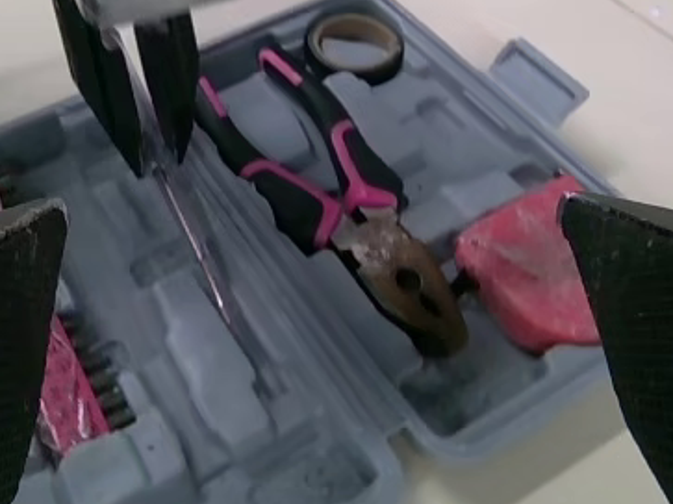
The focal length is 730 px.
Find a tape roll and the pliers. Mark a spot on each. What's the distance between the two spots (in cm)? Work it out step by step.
Tape roll: at (353, 26), depth ~ 34.3 cm
Pliers: at (353, 225), depth ~ 26.4 cm
Gap across the image ~ 8.8 cm
Depth gap = 34.3 - 26.4 = 7.9 cm
Straight-line distance = sqrt(gap across the image**2 + depth gap**2) = sqrt(8.8**2 + 7.9**2) = 11.8 cm
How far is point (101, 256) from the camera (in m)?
0.269
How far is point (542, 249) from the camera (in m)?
0.255
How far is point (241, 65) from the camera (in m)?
0.327
